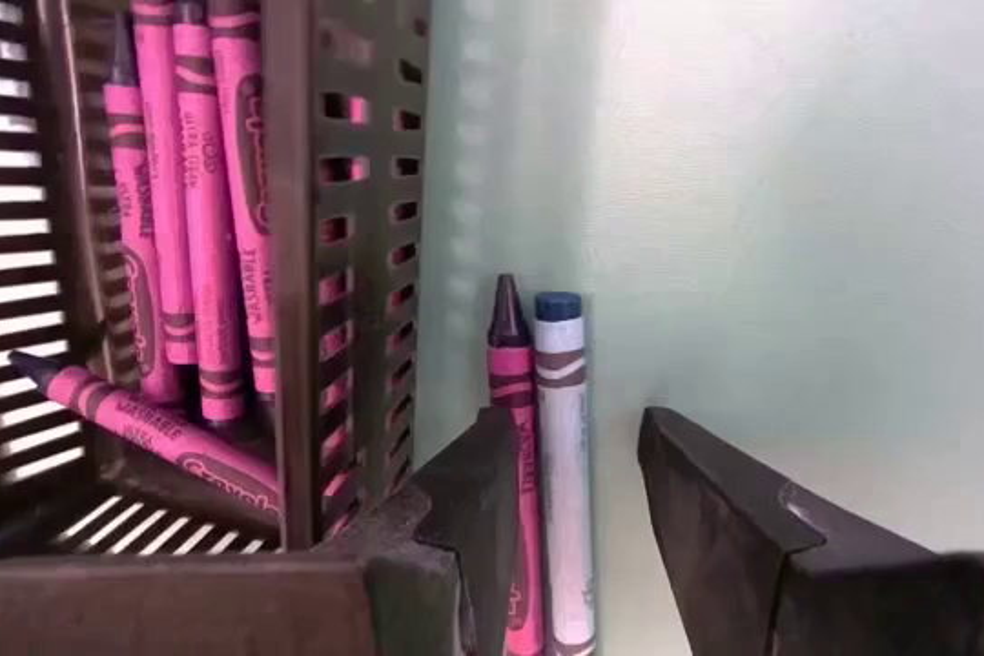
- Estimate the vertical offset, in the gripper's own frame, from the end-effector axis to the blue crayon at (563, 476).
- Down 5mm
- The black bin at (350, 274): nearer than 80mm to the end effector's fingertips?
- Yes
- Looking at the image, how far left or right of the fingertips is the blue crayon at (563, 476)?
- Left 4mm
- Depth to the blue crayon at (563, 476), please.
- 107mm
